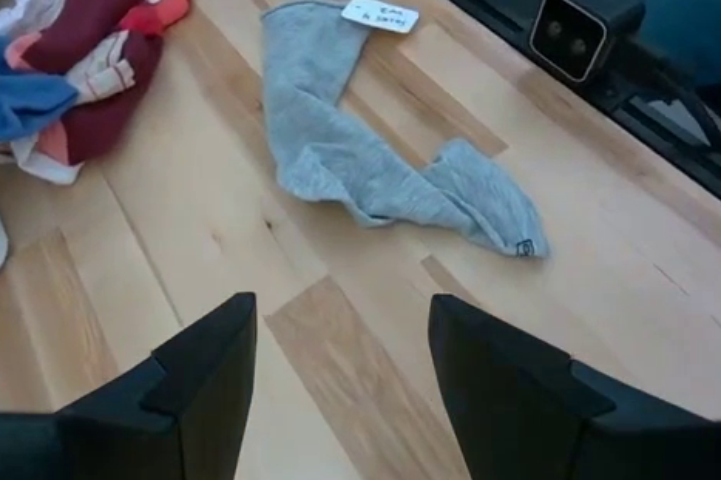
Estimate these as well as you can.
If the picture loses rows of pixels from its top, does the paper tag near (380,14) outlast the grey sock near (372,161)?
no
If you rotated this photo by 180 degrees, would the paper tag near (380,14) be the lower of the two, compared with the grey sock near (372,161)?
yes
